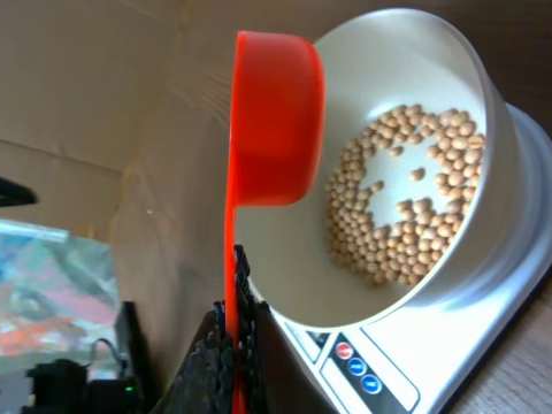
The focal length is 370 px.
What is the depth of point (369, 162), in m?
0.25
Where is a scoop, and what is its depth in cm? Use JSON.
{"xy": [277, 107], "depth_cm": 10.7}
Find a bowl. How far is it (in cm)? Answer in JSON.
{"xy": [399, 58], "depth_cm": 20.5}
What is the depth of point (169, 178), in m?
0.70
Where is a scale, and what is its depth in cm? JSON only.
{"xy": [392, 366], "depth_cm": 22.5}
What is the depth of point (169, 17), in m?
0.86
